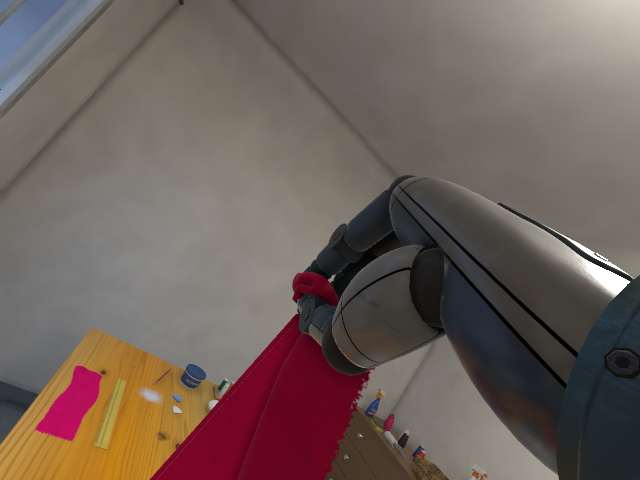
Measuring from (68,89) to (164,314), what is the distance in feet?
4.088

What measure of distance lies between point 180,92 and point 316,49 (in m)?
0.812

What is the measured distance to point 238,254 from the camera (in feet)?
6.435

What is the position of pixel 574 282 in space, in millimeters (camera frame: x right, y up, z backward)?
(47, -8, -55)

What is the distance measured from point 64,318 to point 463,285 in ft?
7.094

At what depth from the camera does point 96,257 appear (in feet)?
5.448

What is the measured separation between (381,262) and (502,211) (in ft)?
0.117

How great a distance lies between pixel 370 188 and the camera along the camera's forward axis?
228.9 centimetres

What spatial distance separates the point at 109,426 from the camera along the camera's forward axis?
0.856m

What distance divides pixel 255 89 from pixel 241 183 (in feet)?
1.937

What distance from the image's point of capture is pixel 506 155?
1493 mm

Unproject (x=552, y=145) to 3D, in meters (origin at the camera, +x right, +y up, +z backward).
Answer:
(0.998, 0.406, -1.288)

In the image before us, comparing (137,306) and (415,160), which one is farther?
(415,160)

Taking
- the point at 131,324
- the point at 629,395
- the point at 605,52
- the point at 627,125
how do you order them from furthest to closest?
1. the point at 131,324
2. the point at 627,125
3. the point at 605,52
4. the point at 629,395

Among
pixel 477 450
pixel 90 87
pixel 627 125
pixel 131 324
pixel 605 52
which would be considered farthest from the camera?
pixel 477 450

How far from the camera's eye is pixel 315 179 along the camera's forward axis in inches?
82.91

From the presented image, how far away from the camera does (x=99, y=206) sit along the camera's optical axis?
1.637 m

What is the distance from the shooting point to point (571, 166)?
1.319 metres

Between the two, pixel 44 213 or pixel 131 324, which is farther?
pixel 131 324

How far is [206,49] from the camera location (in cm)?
174.5

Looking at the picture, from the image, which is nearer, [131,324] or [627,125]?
[627,125]

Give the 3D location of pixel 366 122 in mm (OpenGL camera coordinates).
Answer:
(308, 779, -1990)

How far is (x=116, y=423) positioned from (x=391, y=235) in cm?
111.0
